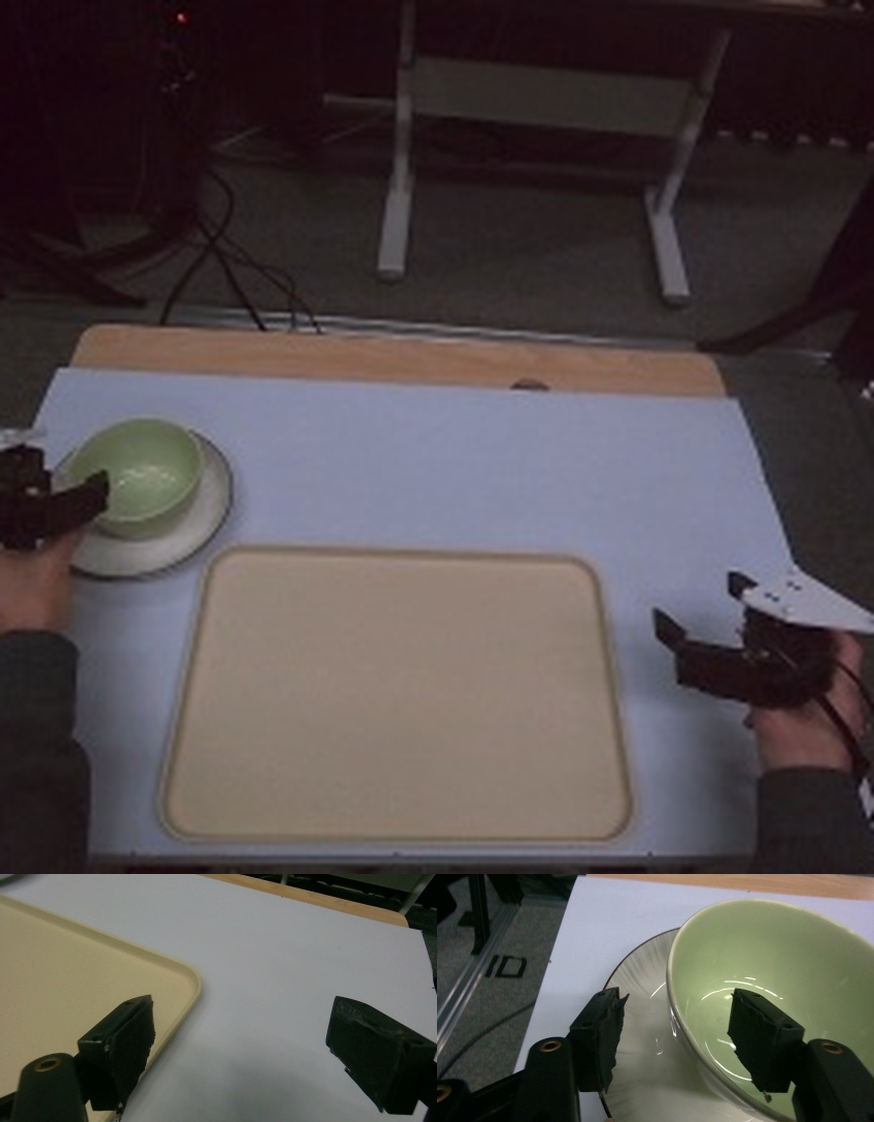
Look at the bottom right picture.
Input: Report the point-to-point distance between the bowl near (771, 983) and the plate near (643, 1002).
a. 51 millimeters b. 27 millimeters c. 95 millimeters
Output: c
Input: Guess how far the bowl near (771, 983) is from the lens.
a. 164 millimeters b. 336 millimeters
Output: a
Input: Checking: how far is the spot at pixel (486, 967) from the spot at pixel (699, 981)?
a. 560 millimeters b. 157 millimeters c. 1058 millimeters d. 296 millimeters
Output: c
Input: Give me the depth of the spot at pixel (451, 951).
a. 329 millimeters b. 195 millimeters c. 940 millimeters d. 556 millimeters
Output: c
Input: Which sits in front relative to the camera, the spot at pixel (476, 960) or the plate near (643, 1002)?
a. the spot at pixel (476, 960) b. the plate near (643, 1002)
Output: b
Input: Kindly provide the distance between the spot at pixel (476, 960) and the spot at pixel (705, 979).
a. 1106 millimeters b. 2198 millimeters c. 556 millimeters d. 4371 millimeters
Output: a
